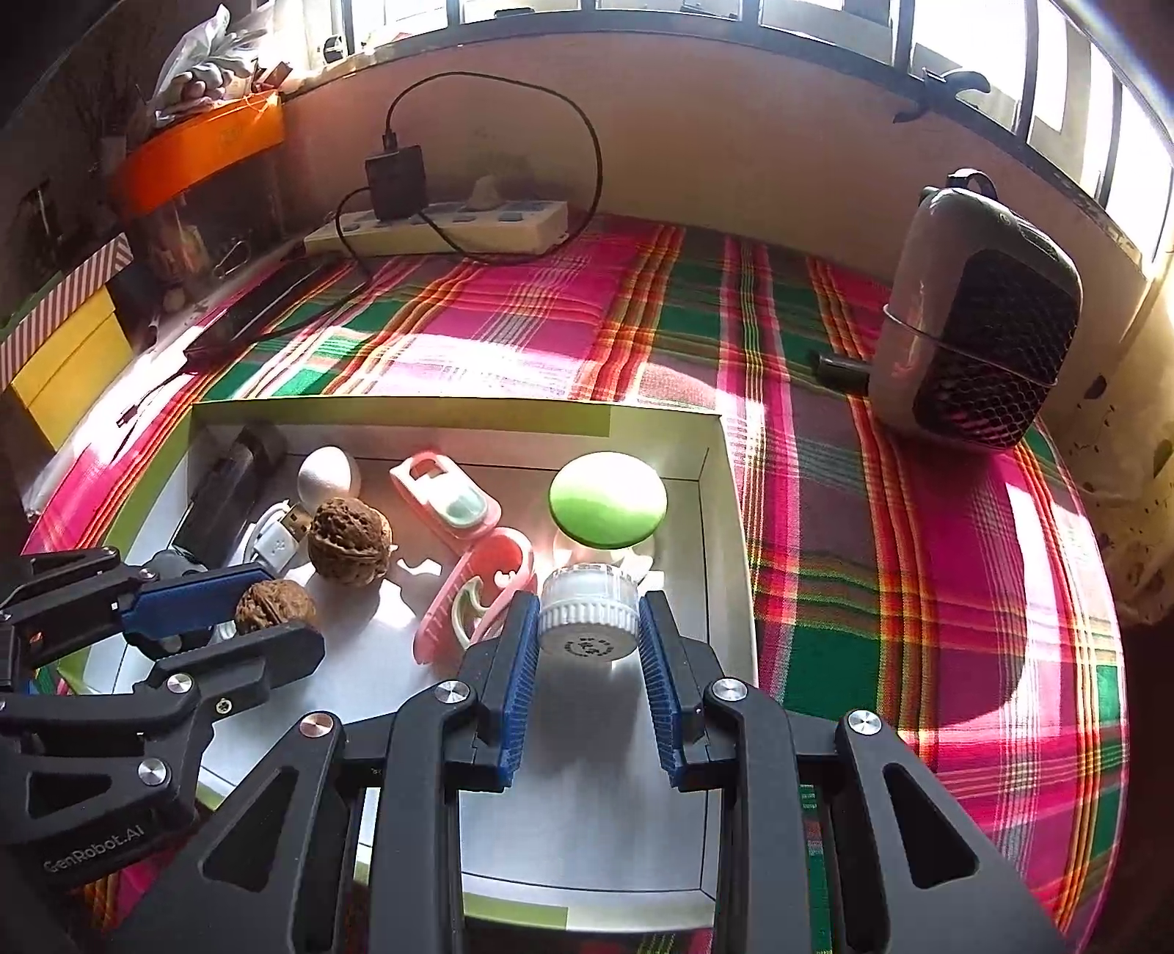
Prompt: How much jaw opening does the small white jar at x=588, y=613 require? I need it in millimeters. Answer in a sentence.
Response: The real width of the small white jar at x=588, y=613 is roughly 25mm.

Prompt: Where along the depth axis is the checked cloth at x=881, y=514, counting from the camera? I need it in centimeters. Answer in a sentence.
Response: In this image, the depth of the checked cloth at x=881, y=514 is roughly 16.6cm.

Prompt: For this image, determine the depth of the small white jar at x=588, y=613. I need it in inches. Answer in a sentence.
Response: Seen from the camera, the small white jar at x=588, y=613 lies at a depth of 4.2in.

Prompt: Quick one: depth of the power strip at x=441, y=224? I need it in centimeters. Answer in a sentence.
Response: The power strip at x=441, y=224 lies at roughly 31.1cm from the camera.

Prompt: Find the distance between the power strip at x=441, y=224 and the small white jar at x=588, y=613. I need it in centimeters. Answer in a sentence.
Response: As the crow flies, the power strip at x=441, y=224 to the small white jar at x=588, y=613 is 34.3cm.

